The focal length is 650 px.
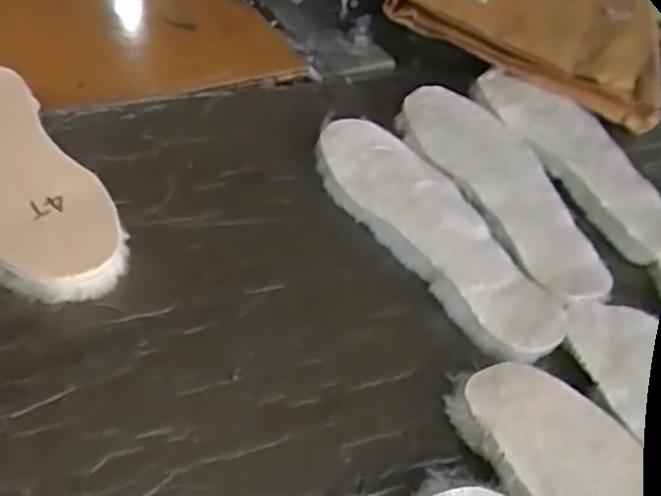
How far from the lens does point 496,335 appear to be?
43.0cm

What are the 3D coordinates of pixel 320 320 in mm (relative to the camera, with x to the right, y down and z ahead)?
(-7, 48, 435)

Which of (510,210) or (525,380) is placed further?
(510,210)

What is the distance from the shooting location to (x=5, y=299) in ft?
1.37

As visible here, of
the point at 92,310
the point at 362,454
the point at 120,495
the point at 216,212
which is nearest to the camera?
the point at 120,495

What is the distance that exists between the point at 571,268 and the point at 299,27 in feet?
1.42

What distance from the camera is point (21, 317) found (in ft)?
1.35

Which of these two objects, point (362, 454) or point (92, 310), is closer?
point (362, 454)

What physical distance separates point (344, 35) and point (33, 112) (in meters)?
0.36

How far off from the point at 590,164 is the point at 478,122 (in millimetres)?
106

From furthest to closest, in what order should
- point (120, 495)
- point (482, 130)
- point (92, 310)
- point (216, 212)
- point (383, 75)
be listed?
1. point (383, 75)
2. point (482, 130)
3. point (216, 212)
4. point (92, 310)
5. point (120, 495)

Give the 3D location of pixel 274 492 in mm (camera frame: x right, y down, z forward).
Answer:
(-30, 132, 352)

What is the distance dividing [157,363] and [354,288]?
0.474 ft

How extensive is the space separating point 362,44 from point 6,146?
1.328 feet

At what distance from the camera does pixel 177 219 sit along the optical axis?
19.30 inches

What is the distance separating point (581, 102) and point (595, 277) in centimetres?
24.3

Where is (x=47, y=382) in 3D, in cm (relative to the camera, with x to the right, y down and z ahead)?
(-16.5, 7.9, 38.1)

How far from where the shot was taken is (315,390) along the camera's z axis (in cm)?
39.9

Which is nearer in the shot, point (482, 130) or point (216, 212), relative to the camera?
point (216, 212)

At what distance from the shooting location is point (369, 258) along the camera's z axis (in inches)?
19.22

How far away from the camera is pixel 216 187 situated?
517mm

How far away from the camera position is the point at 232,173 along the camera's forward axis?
0.53 metres

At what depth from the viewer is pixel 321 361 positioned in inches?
16.29
